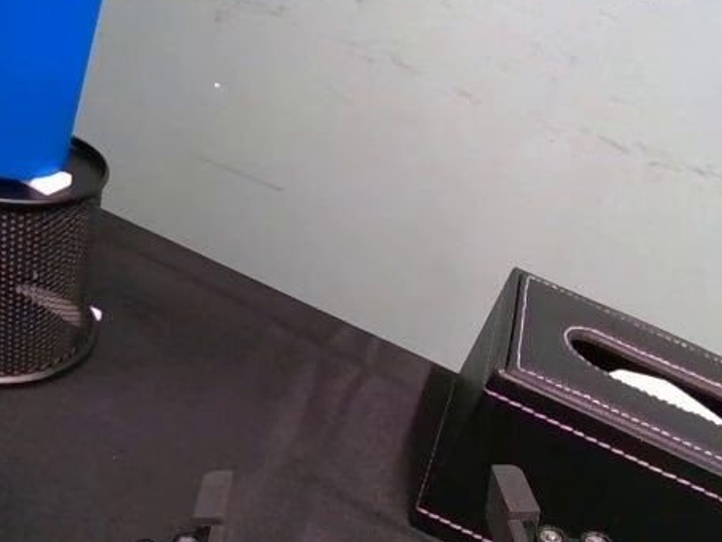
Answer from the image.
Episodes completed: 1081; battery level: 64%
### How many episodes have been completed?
A total of 1081 episodes have been completed.

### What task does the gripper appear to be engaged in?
The gripper appears to be approaching the objects on the dark surface, although it is not yet holding anything.

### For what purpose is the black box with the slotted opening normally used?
Holding and dispensing tissues.

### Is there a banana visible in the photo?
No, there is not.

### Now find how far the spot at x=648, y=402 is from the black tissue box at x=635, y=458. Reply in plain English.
They're about 3.3cm apart.

